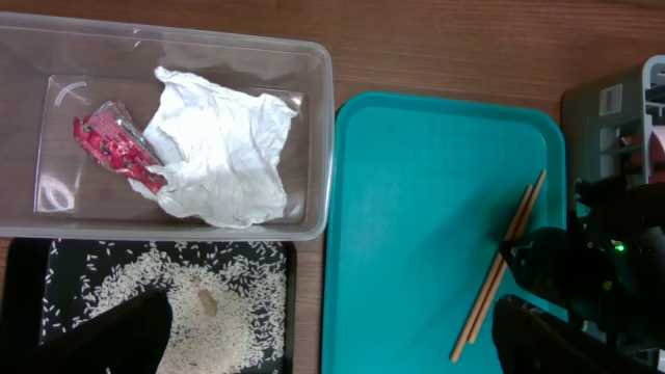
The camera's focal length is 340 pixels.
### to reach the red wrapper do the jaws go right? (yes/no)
No

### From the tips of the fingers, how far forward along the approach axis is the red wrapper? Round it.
Around 26 cm

